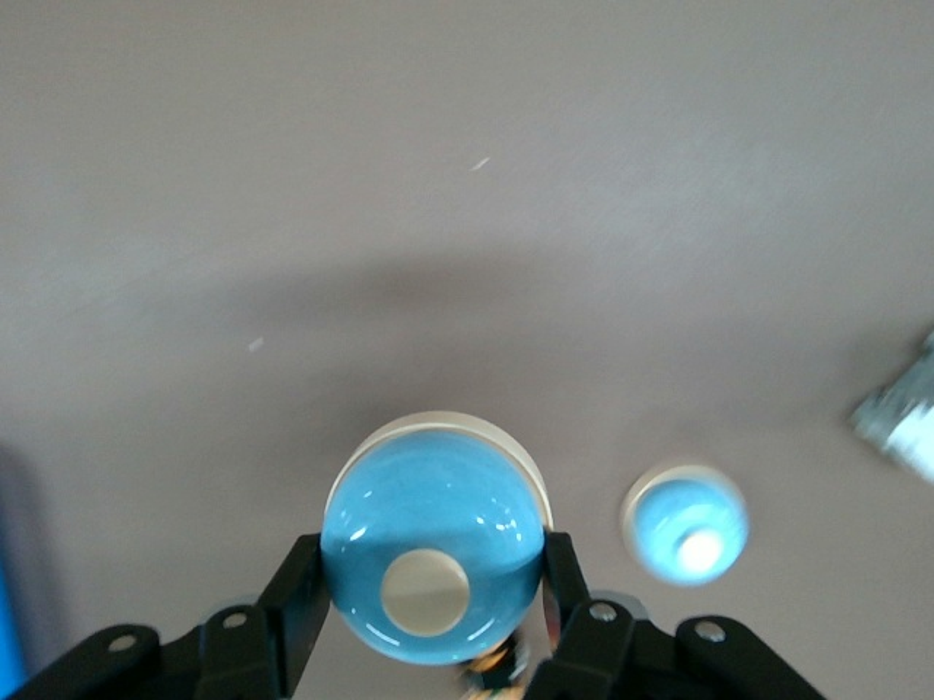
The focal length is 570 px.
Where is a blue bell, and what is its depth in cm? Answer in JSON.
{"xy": [432, 559], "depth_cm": 12.2}
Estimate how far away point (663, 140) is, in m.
0.293
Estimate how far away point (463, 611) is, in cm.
12.2
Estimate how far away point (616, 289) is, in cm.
30.9
